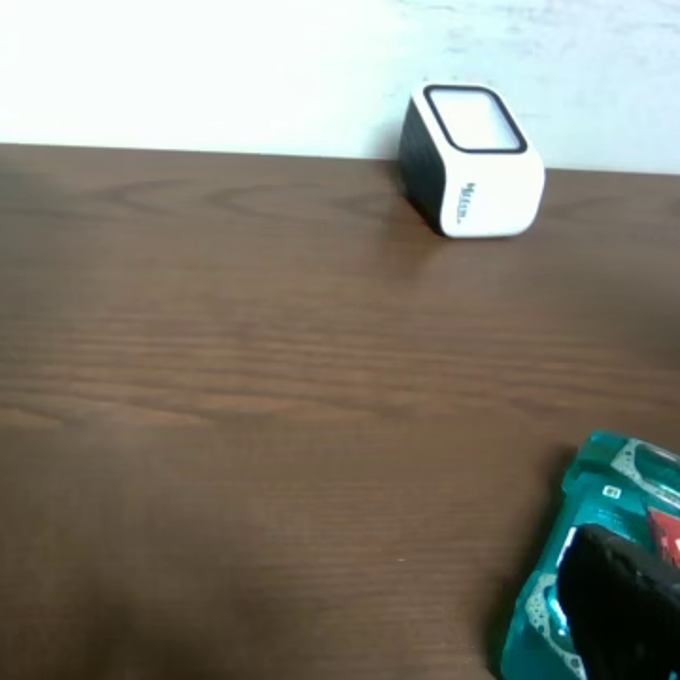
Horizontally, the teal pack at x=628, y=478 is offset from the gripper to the right.
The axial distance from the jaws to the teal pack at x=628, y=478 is 13.5 cm.
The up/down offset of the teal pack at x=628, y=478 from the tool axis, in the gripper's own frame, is 9.3 cm down.
